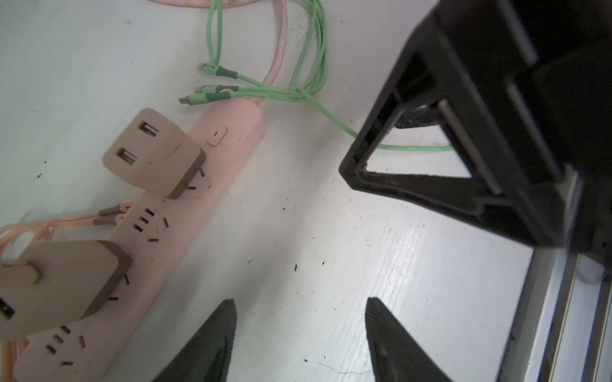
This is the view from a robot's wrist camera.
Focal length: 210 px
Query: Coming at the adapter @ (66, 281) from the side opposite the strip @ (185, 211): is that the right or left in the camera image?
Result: Left
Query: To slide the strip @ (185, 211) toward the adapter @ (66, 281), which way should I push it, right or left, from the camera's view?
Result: Left
